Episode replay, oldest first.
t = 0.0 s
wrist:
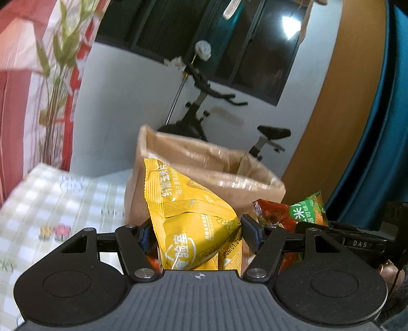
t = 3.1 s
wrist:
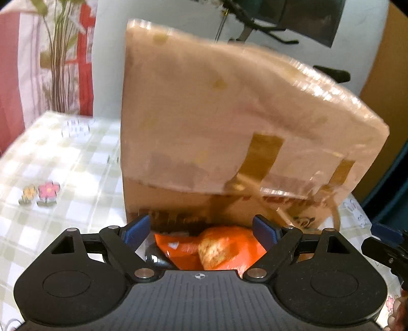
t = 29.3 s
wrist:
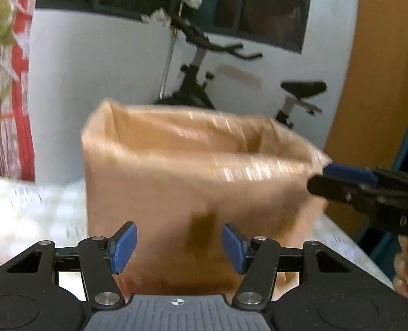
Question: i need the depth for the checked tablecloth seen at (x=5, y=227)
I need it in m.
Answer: It's roughly 0.321 m from the lens.

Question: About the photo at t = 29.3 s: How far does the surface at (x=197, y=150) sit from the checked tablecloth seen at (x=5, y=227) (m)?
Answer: I get 0.389 m.

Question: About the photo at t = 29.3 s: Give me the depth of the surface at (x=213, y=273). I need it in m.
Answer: Maybe 0.292 m.

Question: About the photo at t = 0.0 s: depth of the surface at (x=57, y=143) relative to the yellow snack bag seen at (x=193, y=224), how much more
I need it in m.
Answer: Roughly 0.487 m.

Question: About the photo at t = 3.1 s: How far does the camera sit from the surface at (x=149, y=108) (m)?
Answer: Roughly 0.124 m.

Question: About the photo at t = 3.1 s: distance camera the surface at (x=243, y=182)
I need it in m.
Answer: I'd estimate 0.172 m.

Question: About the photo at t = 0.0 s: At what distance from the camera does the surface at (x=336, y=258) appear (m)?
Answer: Roughly 0.058 m from the viewpoint.

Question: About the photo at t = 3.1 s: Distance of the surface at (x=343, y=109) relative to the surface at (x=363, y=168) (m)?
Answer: Straight line: 0.112 m.

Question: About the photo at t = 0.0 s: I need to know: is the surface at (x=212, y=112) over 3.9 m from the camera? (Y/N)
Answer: N

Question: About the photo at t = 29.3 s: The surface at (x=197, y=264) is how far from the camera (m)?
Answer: Its depth is about 0.277 m.

